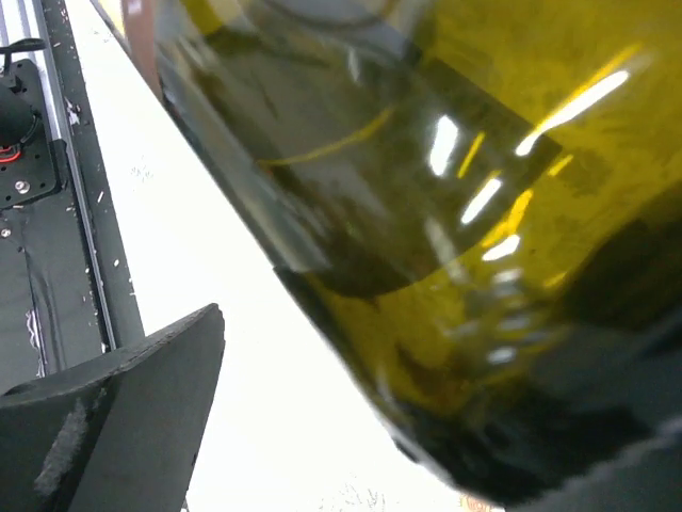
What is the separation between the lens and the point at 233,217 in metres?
0.454

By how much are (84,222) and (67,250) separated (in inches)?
1.49

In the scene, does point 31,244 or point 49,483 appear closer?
point 49,483

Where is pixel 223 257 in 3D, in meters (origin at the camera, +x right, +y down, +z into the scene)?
(-0.129, -0.003, 0.442)

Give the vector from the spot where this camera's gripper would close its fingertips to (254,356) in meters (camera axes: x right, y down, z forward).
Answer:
(-0.088, 0.075, 0.261)

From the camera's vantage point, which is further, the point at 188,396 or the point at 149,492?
the point at 188,396

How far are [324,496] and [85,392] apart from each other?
13.89 inches

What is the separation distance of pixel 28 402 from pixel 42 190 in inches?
20.06

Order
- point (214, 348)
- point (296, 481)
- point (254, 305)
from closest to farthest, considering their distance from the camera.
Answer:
point (214, 348) < point (296, 481) < point (254, 305)

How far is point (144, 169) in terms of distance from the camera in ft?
1.567

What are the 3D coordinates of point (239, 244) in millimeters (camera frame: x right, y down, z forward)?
(-113, -17, 445)

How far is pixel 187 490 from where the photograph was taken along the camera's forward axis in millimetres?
114

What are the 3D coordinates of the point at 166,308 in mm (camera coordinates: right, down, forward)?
(-184, 50, 428)

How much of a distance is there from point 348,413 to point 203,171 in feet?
1.004

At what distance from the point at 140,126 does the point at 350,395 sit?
0.394m

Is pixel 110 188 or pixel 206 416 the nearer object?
pixel 206 416

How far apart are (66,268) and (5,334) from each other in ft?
0.282

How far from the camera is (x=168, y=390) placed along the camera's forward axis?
10.3 cm

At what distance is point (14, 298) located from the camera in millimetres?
435

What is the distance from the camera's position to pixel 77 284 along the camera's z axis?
1.444ft

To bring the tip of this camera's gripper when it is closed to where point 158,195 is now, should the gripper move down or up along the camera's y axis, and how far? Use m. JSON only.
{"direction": "up", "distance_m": 0.092}

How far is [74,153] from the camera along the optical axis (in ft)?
1.630

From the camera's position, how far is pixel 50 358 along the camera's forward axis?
16.43 inches

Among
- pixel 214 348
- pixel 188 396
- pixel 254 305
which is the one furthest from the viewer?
pixel 254 305

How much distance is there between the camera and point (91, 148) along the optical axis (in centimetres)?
49.6

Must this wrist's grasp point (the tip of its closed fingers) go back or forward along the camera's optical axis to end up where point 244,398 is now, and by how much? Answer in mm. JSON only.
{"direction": "forward", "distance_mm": 250}

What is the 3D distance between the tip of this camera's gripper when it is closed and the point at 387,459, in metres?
0.281
